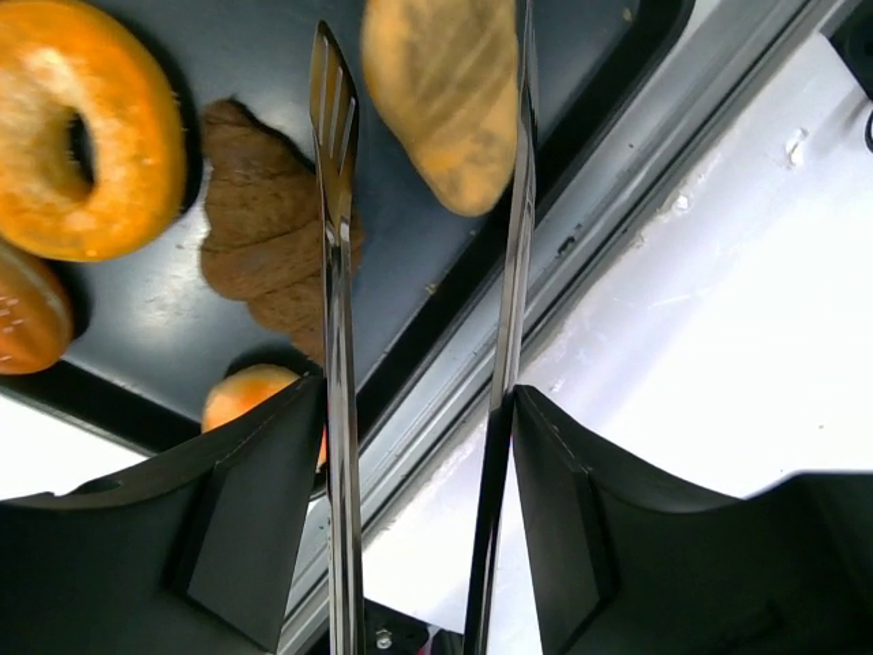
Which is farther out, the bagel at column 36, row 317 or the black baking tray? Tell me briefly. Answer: The black baking tray is further away.
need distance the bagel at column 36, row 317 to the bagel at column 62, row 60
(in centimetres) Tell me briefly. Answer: Around 10.5 centimetres.
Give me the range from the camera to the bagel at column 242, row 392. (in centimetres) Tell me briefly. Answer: That's 25.9 centimetres.
